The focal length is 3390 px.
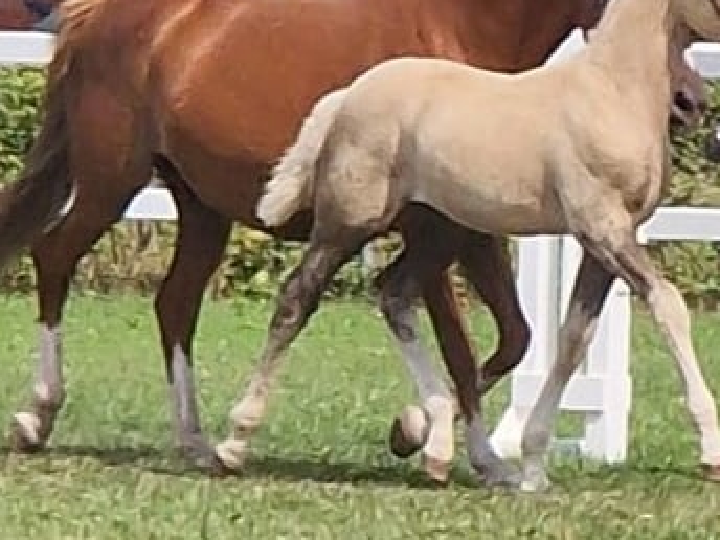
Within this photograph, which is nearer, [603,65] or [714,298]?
[603,65]

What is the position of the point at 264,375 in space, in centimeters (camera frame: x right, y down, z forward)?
(-29, 32, 1050)

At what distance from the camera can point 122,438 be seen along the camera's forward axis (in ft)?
39.1

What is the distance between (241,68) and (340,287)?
5873 millimetres

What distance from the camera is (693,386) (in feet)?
32.3

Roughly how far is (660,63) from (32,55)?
5.38 m

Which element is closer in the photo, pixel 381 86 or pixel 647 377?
pixel 381 86

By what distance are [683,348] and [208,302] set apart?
7023mm

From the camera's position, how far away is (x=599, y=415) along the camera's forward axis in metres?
11.4

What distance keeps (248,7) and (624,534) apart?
100 inches

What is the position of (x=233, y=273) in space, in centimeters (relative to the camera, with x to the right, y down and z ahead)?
(-62, 1, 1682)

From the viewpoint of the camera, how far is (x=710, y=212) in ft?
45.5

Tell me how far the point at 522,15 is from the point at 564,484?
1471 mm

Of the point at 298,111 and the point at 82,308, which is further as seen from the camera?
the point at 82,308

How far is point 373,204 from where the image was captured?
10175mm

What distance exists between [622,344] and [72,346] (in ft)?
13.9

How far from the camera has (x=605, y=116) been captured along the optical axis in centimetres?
985

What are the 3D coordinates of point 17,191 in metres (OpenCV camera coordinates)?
(-1.16, -0.27, 11.56)

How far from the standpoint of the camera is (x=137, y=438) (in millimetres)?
11929

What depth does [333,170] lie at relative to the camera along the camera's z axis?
10224mm

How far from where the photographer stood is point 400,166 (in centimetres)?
1010
